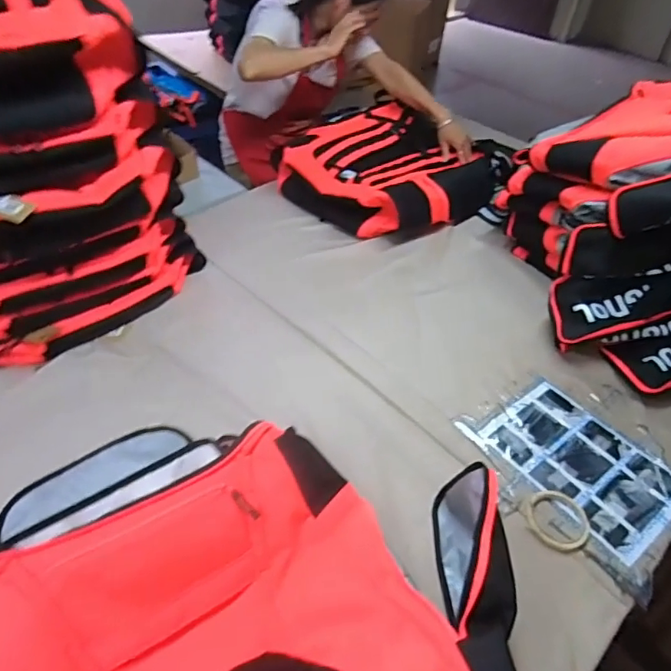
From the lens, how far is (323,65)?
1568 mm

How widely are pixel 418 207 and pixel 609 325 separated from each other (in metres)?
0.523

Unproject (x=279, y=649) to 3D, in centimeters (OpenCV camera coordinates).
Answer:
(-6.3, 35.6, 59.9)

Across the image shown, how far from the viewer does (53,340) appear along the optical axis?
935 mm

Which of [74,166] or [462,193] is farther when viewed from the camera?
[462,193]

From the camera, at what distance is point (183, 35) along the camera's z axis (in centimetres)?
234.6

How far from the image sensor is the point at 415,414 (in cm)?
95.8

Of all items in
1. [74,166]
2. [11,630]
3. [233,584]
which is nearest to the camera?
[11,630]

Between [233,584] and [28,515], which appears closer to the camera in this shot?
[233,584]

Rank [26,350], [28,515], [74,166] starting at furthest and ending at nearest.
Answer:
[26,350] → [74,166] → [28,515]

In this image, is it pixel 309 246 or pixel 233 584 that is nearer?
pixel 233 584

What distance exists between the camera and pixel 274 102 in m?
1.523

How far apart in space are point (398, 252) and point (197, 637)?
923 mm

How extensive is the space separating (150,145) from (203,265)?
29.9 cm

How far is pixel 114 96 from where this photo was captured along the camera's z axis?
83.6cm

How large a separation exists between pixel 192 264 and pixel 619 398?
2.952 feet

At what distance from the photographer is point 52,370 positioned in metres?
0.938

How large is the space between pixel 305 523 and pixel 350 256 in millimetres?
724

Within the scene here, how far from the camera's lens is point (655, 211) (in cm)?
87.3

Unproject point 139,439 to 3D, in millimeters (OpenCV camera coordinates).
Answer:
(-316, 167, 848)

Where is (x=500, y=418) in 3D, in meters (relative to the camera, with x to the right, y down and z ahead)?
(0.293, 0.146, 0.935)

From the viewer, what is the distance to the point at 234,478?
2.261 ft

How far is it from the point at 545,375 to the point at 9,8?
1033 millimetres
